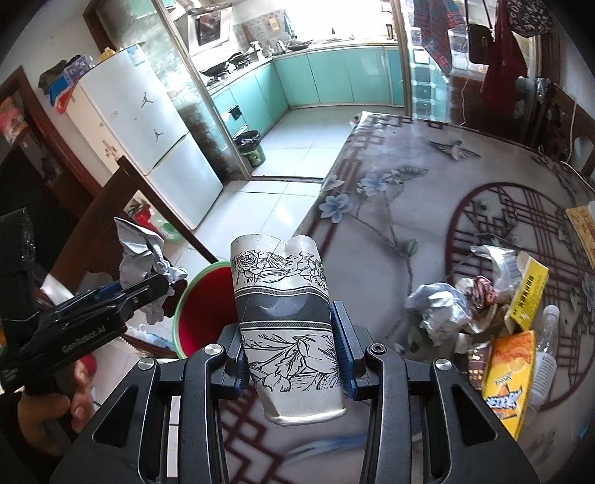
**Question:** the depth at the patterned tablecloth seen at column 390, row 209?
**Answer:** roughly 14.1 in

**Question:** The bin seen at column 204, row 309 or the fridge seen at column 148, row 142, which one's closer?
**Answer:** the bin

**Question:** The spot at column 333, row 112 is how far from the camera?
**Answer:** roughly 88.1 in

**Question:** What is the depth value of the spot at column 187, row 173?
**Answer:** roughly 59.3 in

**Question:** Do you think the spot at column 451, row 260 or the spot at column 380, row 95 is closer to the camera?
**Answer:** the spot at column 451, row 260

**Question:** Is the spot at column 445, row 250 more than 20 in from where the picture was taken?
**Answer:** no

